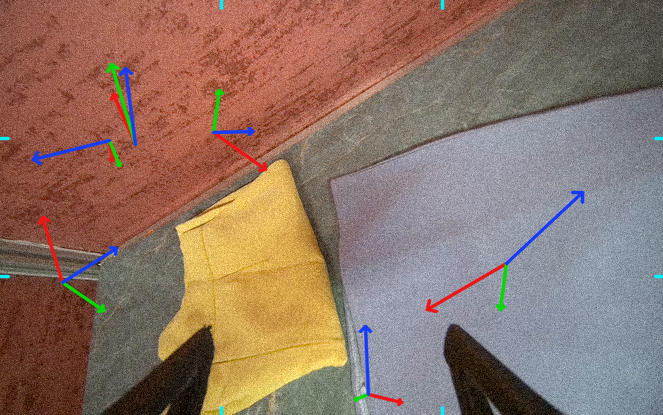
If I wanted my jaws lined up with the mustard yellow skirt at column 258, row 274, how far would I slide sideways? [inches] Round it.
left by 3

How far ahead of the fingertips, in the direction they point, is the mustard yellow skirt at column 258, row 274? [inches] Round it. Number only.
6

